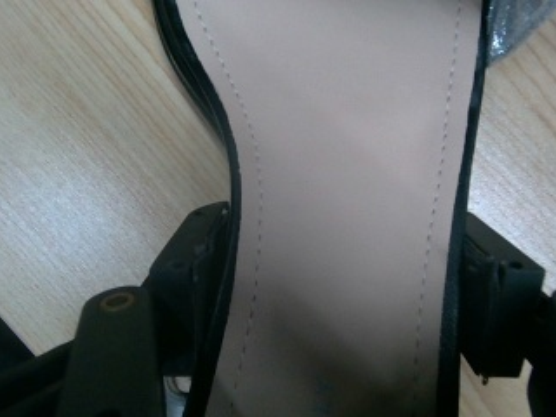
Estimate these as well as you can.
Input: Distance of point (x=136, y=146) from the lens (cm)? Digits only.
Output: 11.0
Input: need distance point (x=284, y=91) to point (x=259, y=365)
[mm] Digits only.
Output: 59
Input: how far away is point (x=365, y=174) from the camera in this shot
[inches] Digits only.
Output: 3.3
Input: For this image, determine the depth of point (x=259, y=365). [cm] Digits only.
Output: 7.4
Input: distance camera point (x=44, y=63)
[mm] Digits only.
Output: 109
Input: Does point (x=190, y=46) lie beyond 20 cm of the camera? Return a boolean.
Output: False
